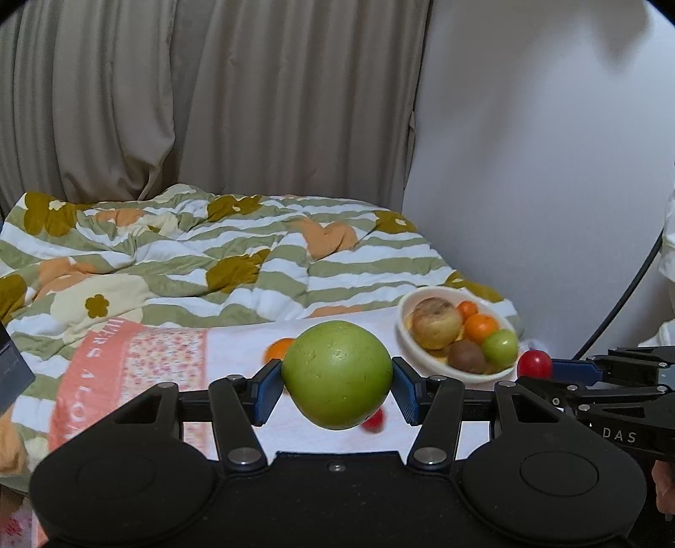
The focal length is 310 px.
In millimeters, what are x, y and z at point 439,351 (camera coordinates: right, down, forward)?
(142, 81, 422)

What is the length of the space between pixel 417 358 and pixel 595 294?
2.154 feet

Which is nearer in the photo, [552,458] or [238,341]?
[552,458]

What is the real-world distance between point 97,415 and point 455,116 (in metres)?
1.389

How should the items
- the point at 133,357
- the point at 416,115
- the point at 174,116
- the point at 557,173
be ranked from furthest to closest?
the point at 416,115, the point at 174,116, the point at 557,173, the point at 133,357

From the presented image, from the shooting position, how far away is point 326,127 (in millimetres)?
1317

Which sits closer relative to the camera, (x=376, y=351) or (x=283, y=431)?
(x=376, y=351)

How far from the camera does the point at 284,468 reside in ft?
0.192

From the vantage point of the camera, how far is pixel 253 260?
852 millimetres

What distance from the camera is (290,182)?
1.434 m

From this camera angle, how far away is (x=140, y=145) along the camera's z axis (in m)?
0.980

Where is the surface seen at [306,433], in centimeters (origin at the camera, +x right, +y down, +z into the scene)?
(-3.3, 14.6, 30.6)

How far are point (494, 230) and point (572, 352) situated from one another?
1.633 ft

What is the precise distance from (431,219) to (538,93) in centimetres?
74.2

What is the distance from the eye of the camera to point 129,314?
0.632 m

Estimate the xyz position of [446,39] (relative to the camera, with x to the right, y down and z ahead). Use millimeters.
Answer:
(474, -1103, 971)

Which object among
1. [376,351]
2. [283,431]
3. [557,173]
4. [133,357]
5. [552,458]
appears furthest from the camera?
[557,173]

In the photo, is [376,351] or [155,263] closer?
[376,351]

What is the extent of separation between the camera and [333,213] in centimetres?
123.0

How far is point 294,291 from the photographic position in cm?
76.2

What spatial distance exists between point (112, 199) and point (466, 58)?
5.220 ft

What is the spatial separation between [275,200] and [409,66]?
901 millimetres

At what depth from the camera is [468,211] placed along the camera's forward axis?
1.113m
